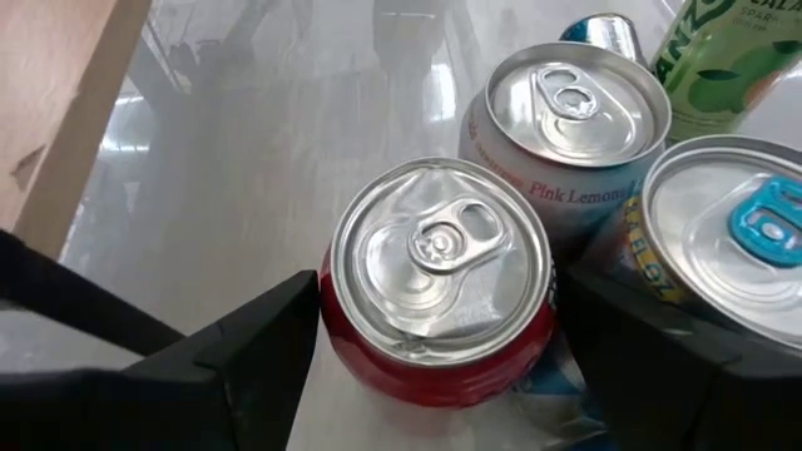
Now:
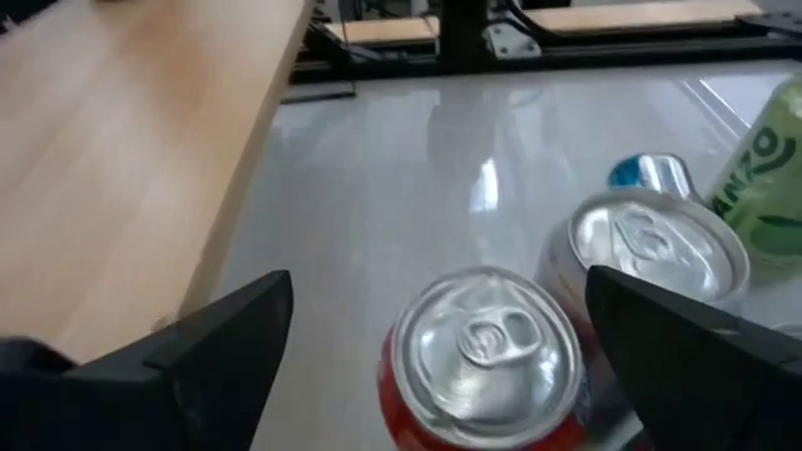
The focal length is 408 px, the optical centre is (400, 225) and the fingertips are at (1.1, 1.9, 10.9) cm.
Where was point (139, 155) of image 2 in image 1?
out of view
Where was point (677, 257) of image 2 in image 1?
[600, 112]
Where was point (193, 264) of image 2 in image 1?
[67, 99]
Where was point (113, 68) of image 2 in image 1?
out of view
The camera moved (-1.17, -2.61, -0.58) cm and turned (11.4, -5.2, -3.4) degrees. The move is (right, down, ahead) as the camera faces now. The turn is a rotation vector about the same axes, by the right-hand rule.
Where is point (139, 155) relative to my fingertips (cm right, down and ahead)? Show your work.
Match in image 1: out of view, so can't triangulate
Depth ≈ 15.8 cm
Right of the camera = (x - centre x) · depth / focal length = (139 - 400) · 15.8 / 408 = -10.1 cm
Down from the camera = (y - centre y) · depth / focal length = (155 - 225) · 15.8 / 408 = -2.7 cm
From the fingertips = (right, down, depth) - fingertips = (-10.1, -2.7, 15.8) - (1.1, 1.9, 10.9) = (-11.2, -4.6, 4.9) cm
Between the fingers? no
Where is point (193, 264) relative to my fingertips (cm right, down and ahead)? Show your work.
Match in image 1: (67, 99)
Lens distortion: small
Without the rotation = (67, 99) rotated by (-11.4, 5.2, 3.4) degrees = (141, 173)
Disparity in y = 173 - 264 = -91 px
Pixels from centre = 173 - 225 = -52 px
Depth = (focal length · move down - pixels from centre · move ahead) / disparity = (408 · (-2.61) - (-52) · (-0.58)) / (-91) = (-1064.88 - 30.16) / (-91) = -1095.04 / (-91) = 12.0 cm
Right of the camera = (x - centre x) · depth / focal length = (193 - 400) · 12.0 / 408 = -6.1 cm
Down from the camera = (y - centre y) · depth / focal length = (264 - 225) · 12.0 / 408 = 1.1 cm
From the fingertips = (right, down, depth) - fingertips = (-6.1, 1.1, 12.0) - (1.1, 1.9, 10.9) = (-7.2, -0.8, 1.1) cm
Between the fingers? no
